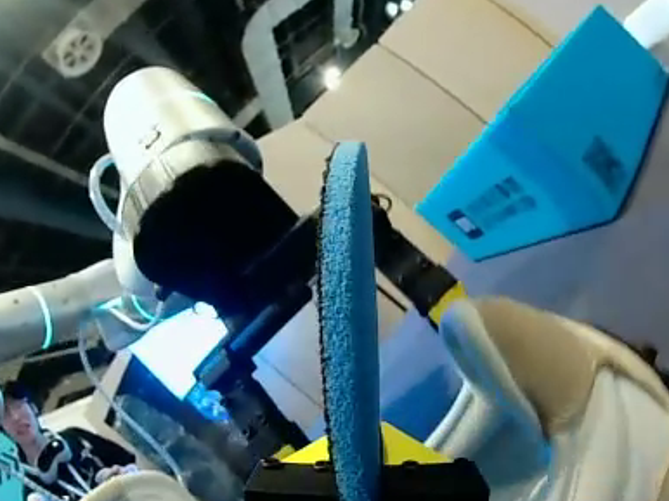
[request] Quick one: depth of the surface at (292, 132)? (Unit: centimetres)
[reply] Around 225.7cm
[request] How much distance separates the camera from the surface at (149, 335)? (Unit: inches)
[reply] Around 66.5in
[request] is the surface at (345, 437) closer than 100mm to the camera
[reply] Yes
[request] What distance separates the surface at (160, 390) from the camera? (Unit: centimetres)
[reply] Around 205.0cm
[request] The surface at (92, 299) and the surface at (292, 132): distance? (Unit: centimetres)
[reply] Around 192.2cm
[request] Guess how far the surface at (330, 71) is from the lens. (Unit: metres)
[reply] Around 5.395m
